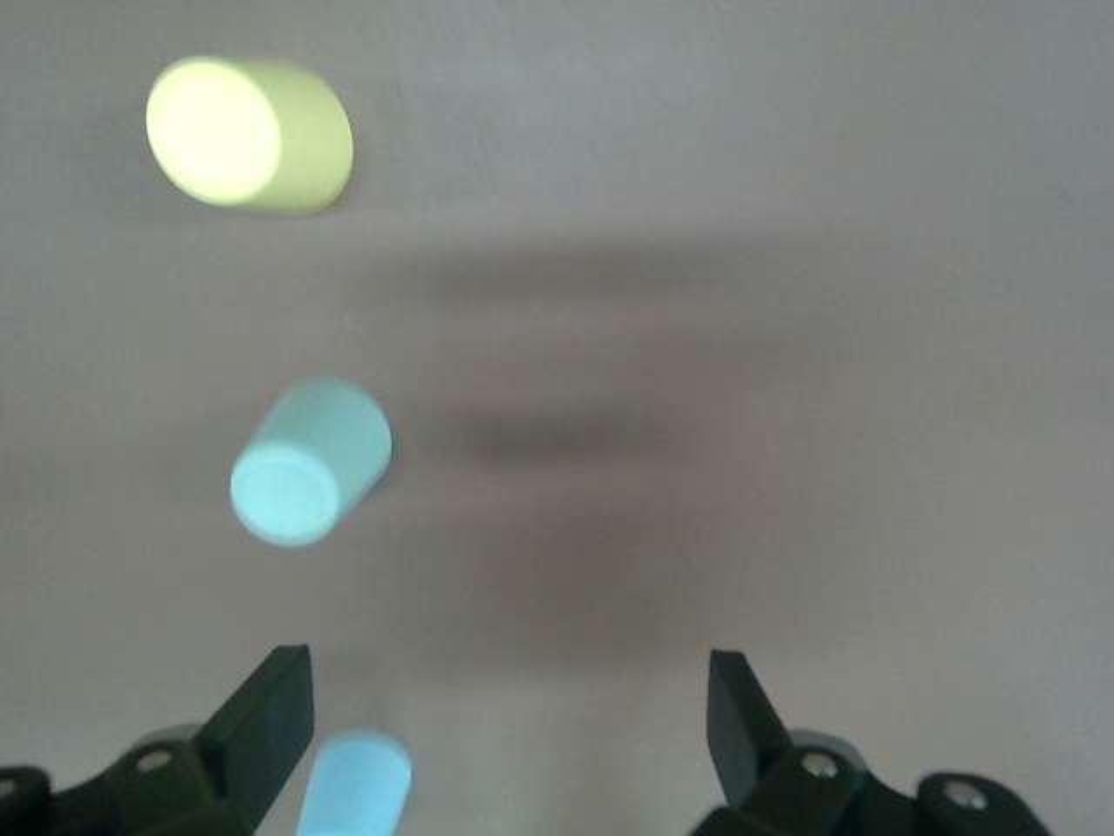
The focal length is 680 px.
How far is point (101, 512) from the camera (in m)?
0.432
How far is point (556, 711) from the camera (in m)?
0.495
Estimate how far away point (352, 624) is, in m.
0.465
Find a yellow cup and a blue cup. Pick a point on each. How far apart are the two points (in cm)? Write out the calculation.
Yellow cup: pixel (249, 134), depth ~ 28.1 cm
Blue cup: pixel (315, 457), depth ~ 33.6 cm
Gap across the image ~ 13.9 cm
Depth gap = 33.6 - 28.1 = 5.5 cm
Straight-line distance = sqrt(gap across the image**2 + depth gap**2) = sqrt(13.9**2 + 5.5**2) = 14.9 cm
